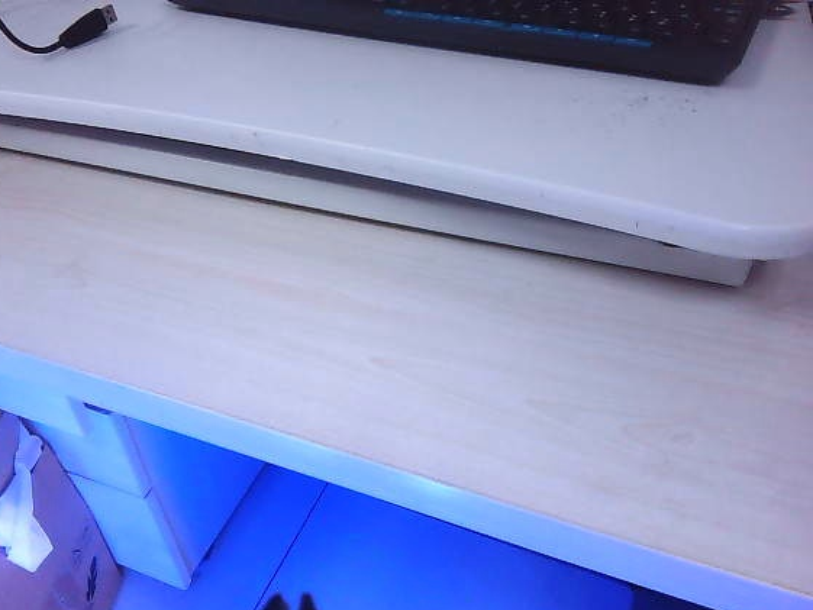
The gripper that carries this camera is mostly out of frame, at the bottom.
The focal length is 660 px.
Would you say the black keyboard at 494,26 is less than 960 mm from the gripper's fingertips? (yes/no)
Yes

